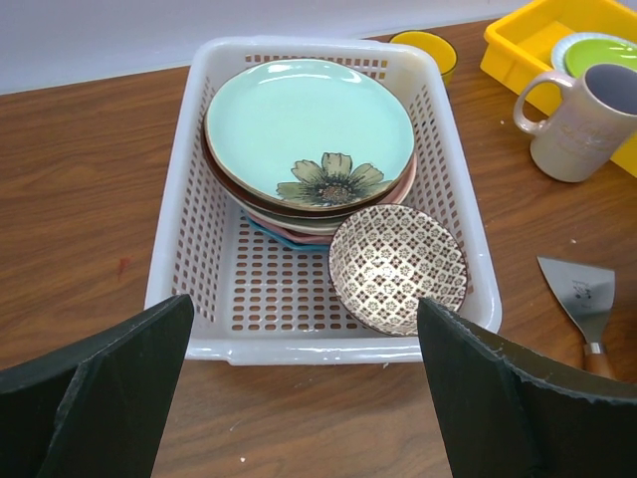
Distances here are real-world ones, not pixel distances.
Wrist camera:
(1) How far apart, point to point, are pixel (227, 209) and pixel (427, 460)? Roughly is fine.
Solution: Just about 31 cm.
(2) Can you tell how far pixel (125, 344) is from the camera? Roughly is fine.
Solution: Around 10 cm.
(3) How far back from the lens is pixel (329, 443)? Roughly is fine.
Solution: Roughly 33 cm.
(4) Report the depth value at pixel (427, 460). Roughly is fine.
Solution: About 33 cm.
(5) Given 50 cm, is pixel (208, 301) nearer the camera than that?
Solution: yes
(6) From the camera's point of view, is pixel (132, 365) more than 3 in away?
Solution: yes
